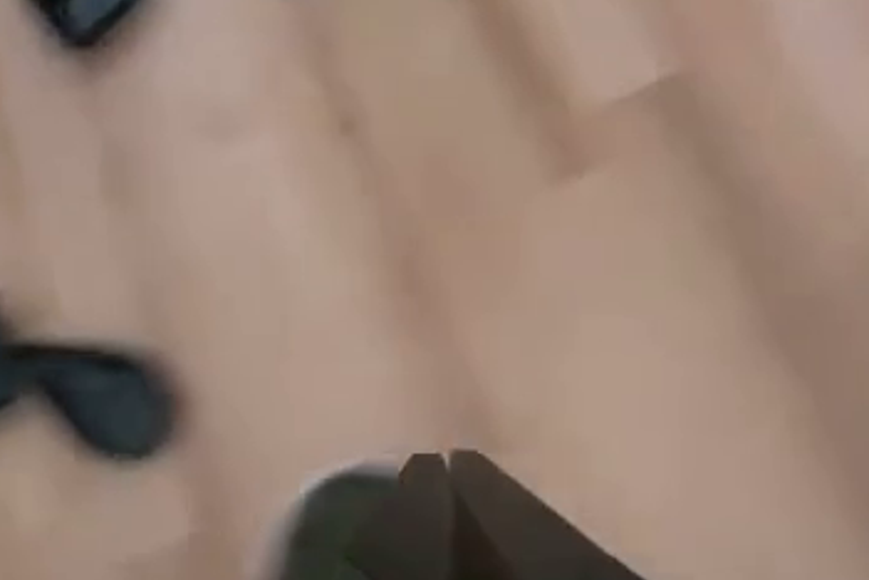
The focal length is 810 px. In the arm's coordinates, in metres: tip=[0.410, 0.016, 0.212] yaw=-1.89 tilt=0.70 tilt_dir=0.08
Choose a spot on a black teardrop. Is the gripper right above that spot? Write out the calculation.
Black teardrop: at (107, 390)
Going straight down, the gripper lands at: (579, 547)
Gap right in the image ≈ -0.206 m
Gap up in the image ≈ 0.072 m
Image right, in the arm's axes = (cos(yaw), sin(yaw)) = (cos(-1.89), sin(-1.89)) = (-0.314, -0.949)
Image up, in the arm's axes = (-sin(yaw), cos(yaw)) = (0.949, -0.314)
Move = gap right × image right + gap up × image up = -0.206 × (-0.314, -0.949) + 0.072 × (0.949, -0.314) = (0.133, 0.173) m
Target = tip + move = (0.410, 0.016) + (0.133, 0.173) = (0.543, 0.189) m
Distance to move = √(0.133² + 0.173²) = 0.218 m
Lined up (within 0.02 m)? 0.218 ≥ 0.02, so no
